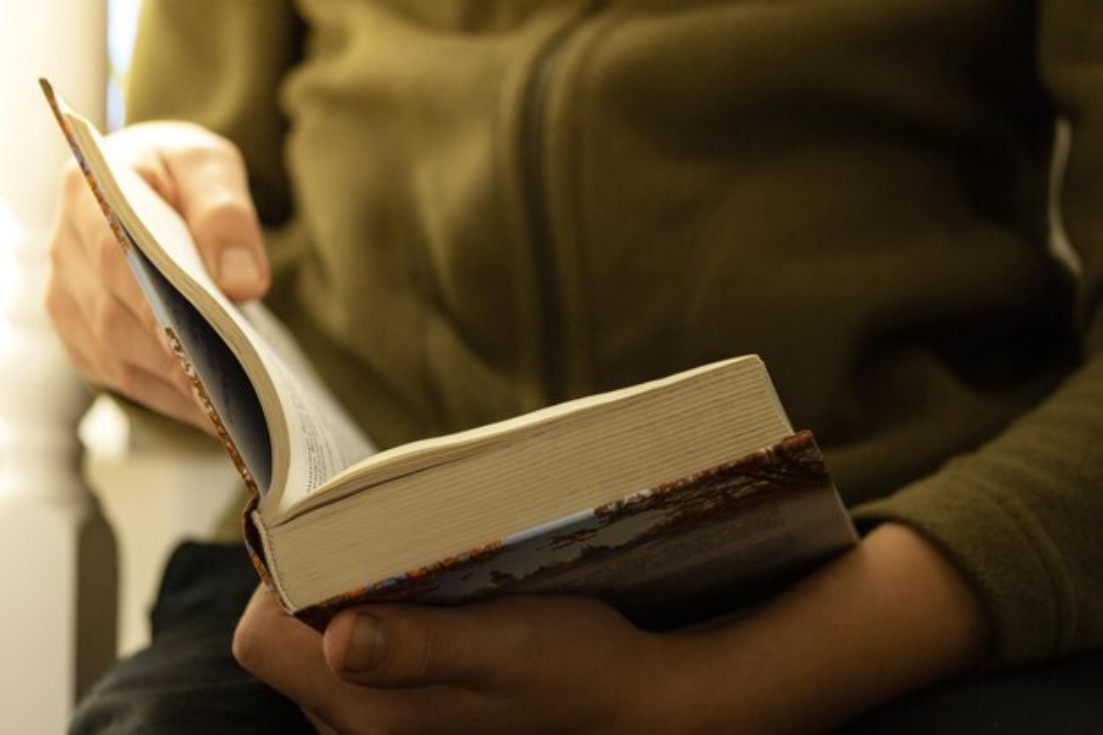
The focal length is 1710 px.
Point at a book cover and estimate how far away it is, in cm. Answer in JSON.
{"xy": [651, 543], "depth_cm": 44.6}
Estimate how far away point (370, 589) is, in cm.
41.4
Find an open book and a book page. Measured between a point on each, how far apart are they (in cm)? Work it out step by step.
Open book: at (480, 490), depth: about 41.4 cm
Book page: at (222, 337), depth: about 43.0 cm
Offset across the image: about 7.5 cm
Depth offset = 43.0 - 41.4 = 1.6 cm
Straight-line distance = sqrt(offset across the image^2 + depth offset^2) = sqrt(7.5^2 + 1.6^2) = 7.7 cm
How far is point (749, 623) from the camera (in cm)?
51.2
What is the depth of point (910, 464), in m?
0.628
